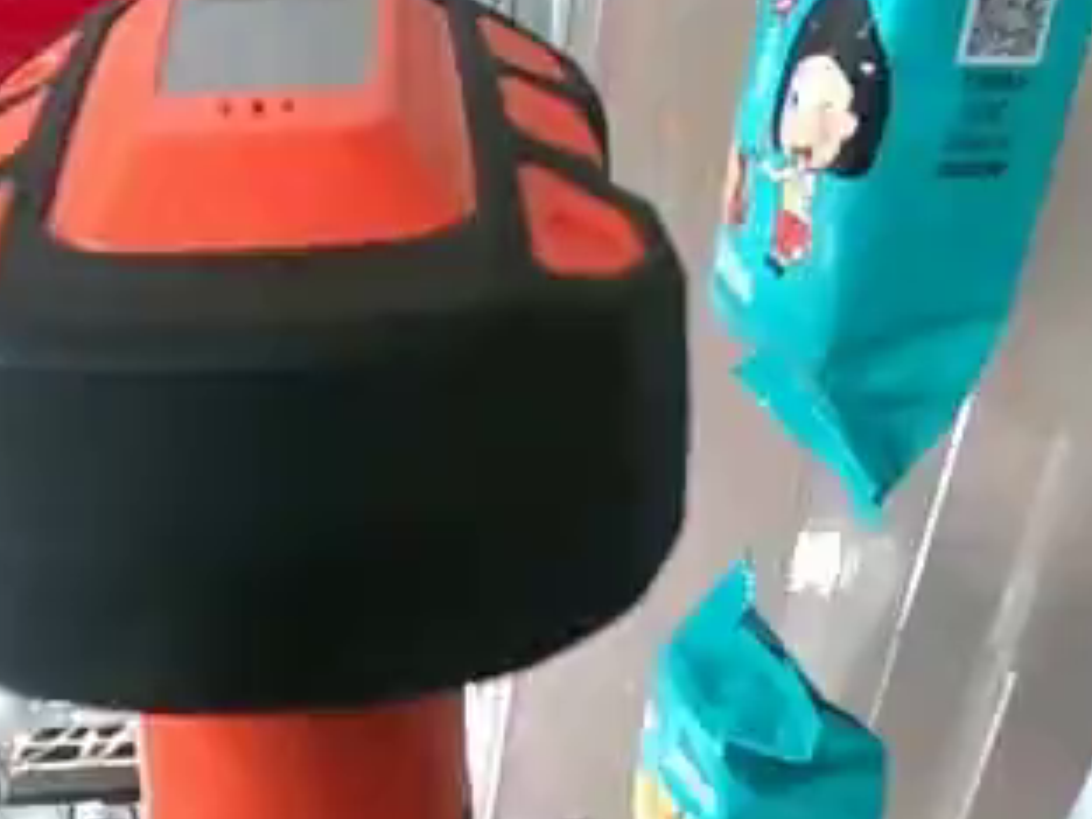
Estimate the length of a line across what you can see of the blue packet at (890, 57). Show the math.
Physical size: about 5.1 cm
Endpoints: (756, 18), (1065, 109)
Apparent size = sqrt((1065 - 756)^2 + (109 - 18)^2) = 322 px
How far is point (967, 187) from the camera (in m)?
0.20
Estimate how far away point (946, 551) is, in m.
0.39
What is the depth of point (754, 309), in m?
0.23
